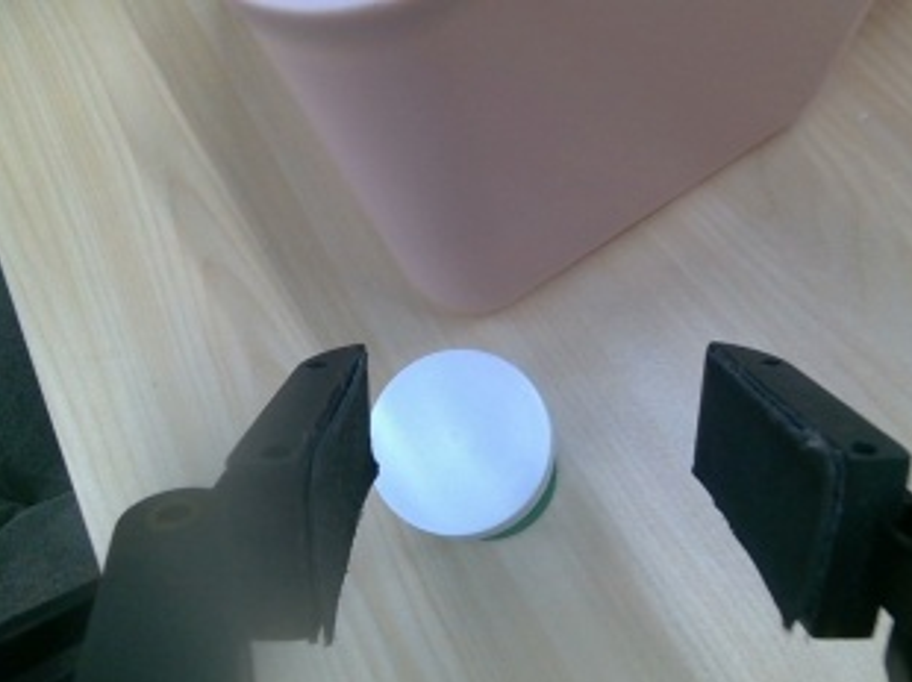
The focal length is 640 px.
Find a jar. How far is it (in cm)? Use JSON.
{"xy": [466, 439], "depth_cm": 13.6}
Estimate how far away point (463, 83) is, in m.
0.103
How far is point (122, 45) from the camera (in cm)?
26.5
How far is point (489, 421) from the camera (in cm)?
13.6
